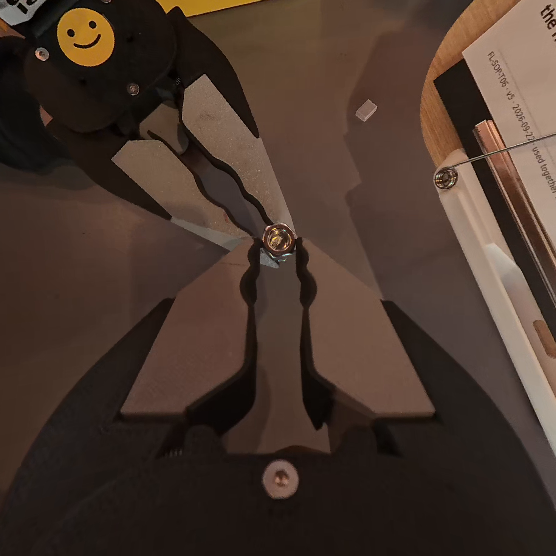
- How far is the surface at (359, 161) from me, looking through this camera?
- Approximately 26.0 centimetres.
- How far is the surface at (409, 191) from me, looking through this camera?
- Approximately 25.5 centimetres.
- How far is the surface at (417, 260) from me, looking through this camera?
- Approximately 24.8 centimetres.
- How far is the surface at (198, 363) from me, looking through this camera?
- Approximately 7.5 centimetres.
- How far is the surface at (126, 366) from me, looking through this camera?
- Approximately 7.4 centimetres.
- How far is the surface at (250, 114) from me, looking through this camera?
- Approximately 15.6 centimetres.
